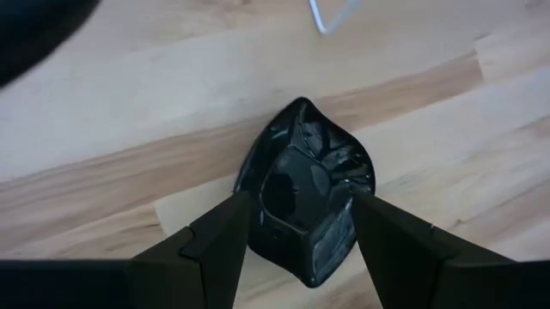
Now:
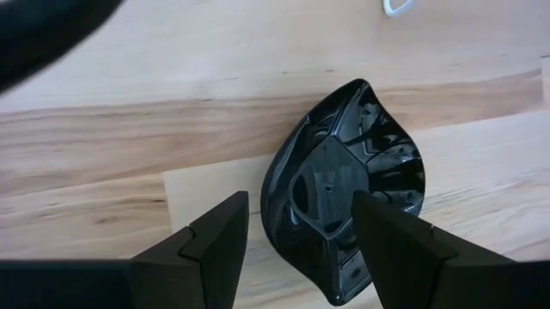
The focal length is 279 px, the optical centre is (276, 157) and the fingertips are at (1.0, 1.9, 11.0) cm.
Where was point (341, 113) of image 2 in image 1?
[292, 127]
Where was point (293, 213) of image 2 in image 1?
[265, 216]
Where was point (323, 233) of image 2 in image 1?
[297, 229]
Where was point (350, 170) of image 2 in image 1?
[310, 172]
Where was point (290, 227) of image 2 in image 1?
[264, 228]
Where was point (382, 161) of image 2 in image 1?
[336, 161]
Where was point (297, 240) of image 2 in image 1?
[271, 238]
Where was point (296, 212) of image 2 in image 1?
[268, 215]
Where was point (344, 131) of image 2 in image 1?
[298, 141]
